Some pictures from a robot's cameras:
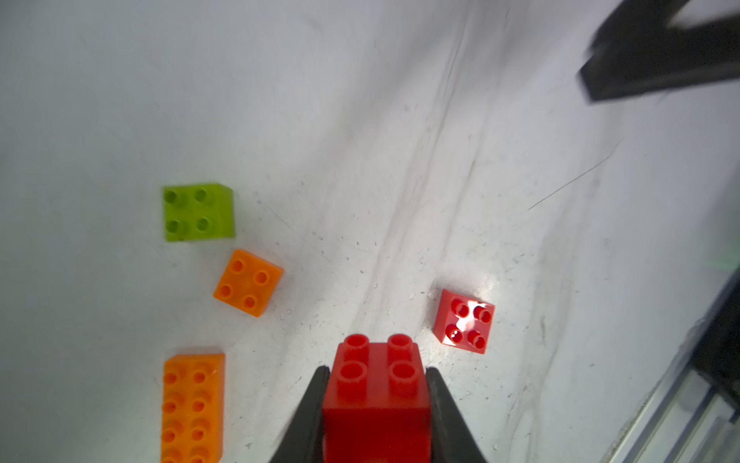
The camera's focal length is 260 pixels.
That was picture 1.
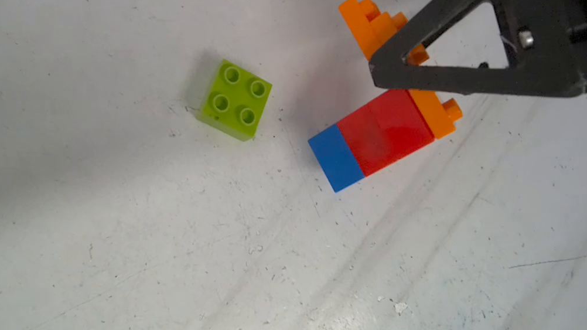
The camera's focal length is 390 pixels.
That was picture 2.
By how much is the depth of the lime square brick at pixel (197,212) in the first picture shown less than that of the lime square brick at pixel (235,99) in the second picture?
6.6 cm

